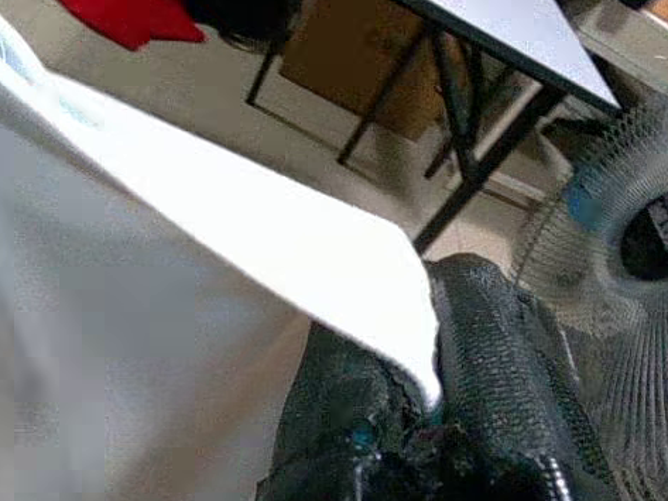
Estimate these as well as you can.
Question: Where along the depth axis is pixel (665, 333), counting from the camera (centimetres)?
Answer: Approx. 46.7 cm.

Question: Where along the depth axis is pixel (431, 326), counting from the camera (centimetres)?
Answer: Approx. 6.7 cm.

Question: Where along the depth axis is pixel (500, 373), counting from the camera (centimetres)?
Answer: Approx. 6.0 cm.

Question: Where along the depth axis is pixel (644, 0), counting from the camera (centimetres)?
Answer: Approx. 110.9 cm.

Question: Where along the depth axis is pixel (422, 388), counting from the camera (centimetres)?
Answer: Approx. 6.1 cm.

Question: Where along the depth axis is pixel (278, 435), counting from the camera (centimetres)?
Answer: Approx. 6.2 cm.

Question: Say the depth of pixel (414, 376). Measure in centimetres.
Answer: Approx. 6.1 cm.

